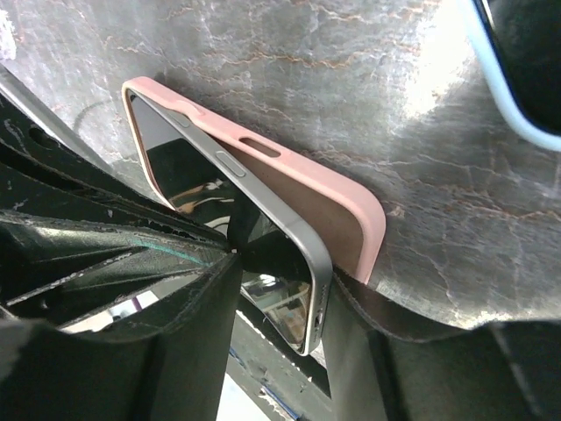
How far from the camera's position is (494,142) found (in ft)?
0.271

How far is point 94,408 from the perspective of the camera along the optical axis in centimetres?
4.0

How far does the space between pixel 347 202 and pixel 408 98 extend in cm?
3.4

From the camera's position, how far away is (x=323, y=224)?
0.388ft

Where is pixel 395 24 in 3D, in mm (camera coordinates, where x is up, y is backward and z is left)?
(47, -85, -29)

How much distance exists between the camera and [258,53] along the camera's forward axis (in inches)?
4.75

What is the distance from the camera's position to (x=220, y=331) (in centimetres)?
10.3

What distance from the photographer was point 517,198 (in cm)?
8.5

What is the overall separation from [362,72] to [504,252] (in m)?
0.064

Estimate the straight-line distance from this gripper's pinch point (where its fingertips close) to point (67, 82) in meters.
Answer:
0.237

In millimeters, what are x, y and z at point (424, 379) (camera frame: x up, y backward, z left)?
(-22, -45, -19)

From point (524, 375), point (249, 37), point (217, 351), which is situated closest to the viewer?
point (524, 375)

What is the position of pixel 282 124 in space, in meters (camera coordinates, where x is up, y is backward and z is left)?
(0.033, -0.129, -0.001)

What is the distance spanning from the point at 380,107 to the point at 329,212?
0.119 ft

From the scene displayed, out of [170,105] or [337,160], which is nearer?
[337,160]

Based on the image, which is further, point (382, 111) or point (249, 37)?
point (249, 37)

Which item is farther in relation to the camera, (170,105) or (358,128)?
(170,105)

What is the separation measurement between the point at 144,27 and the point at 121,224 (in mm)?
102

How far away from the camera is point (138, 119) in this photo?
17.7 cm

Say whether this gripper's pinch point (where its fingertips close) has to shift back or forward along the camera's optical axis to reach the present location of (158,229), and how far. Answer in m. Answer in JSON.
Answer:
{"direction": "back", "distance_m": 0.023}

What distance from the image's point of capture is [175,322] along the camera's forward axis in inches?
2.99

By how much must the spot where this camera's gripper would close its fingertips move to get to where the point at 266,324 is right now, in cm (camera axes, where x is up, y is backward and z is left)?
(-5.4, -7.6, 0.6)

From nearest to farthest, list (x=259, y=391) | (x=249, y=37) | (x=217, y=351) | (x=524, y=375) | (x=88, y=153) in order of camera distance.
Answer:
(x=524, y=375) → (x=217, y=351) → (x=249, y=37) → (x=259, y=391) → (x=88, y=153)

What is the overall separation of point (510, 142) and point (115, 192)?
12.3 centimetres

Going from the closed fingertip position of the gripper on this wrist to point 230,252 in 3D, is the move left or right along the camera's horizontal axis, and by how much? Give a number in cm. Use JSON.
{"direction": "left", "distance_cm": 1.9}

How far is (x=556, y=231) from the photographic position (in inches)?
3.24
